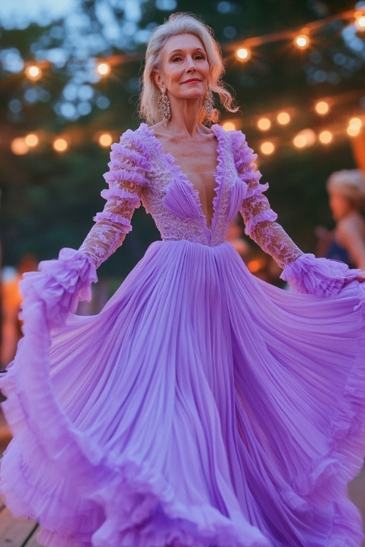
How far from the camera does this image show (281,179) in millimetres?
10914

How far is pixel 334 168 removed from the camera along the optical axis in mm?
10828

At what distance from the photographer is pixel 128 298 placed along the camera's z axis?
248cm

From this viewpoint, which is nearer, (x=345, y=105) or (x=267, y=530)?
(x=267, y=530)

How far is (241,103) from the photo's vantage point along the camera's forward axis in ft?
34.2

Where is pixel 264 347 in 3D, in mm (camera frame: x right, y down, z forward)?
(272, 246, 2543)

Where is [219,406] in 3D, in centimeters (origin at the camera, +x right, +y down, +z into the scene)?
(12, 42, 240)

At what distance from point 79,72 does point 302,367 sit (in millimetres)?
9139

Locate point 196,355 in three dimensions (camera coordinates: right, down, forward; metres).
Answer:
(0.04, 0.25, 2.34)

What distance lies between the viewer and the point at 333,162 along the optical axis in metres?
10.9

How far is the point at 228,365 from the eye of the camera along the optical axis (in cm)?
245

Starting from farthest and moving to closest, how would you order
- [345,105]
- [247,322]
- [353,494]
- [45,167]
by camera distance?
[45,167]
[345,105]
[353,494]
[247,322]

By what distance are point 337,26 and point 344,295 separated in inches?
321

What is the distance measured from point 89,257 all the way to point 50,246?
994 cm

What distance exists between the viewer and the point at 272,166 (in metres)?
10.9

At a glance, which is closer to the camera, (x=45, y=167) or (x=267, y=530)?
(x=267, y=530)

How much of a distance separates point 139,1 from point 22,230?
3918mm

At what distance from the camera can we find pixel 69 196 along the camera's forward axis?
1160cm

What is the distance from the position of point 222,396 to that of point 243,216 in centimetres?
73

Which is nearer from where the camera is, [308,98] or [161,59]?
[161,59]

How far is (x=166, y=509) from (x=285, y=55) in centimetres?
947

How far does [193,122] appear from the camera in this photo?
2699 millimetres

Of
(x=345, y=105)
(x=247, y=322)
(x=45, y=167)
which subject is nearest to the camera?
(x=247, y=322)
